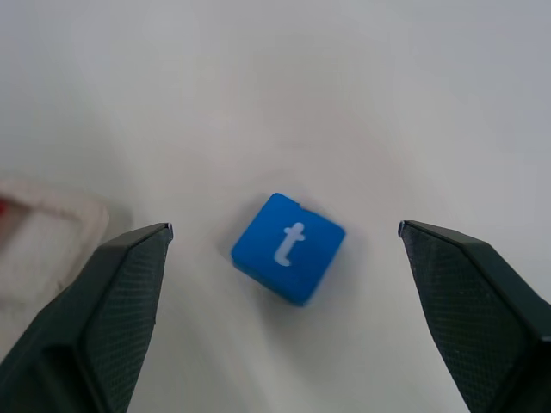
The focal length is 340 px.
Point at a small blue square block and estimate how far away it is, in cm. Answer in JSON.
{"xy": [287, 247], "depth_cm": 12.4}
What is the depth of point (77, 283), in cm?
6.5
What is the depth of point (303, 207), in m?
0.145
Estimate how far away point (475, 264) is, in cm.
7.0
